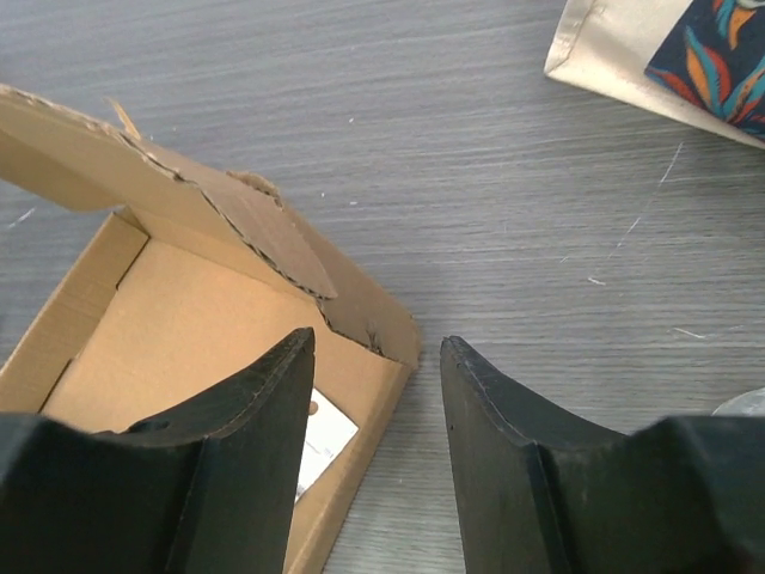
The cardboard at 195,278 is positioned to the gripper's left.
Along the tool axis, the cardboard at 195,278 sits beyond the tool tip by 10.7 cm.
